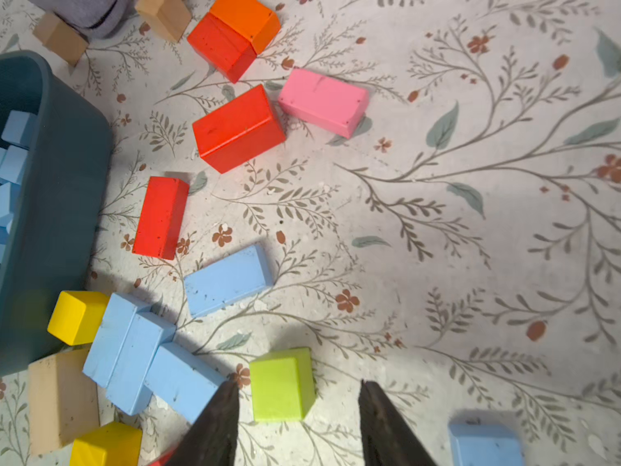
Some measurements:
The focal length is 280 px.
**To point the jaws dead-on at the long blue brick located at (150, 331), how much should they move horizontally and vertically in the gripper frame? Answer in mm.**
Left by 110 millimeters; down by 57 millimeters

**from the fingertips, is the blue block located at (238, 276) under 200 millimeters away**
Yes

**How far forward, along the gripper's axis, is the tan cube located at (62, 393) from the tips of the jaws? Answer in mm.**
69 millimeters

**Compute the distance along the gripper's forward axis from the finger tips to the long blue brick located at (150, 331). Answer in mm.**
89 millimeters

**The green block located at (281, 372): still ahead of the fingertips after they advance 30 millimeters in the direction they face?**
Yes

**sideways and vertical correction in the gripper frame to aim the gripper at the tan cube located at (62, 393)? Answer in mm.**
Left by 173 millimeters; down by 94 millimeters

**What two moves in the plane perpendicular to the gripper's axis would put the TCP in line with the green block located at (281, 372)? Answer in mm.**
Left by 11 millimeters; down by 42 millimeters

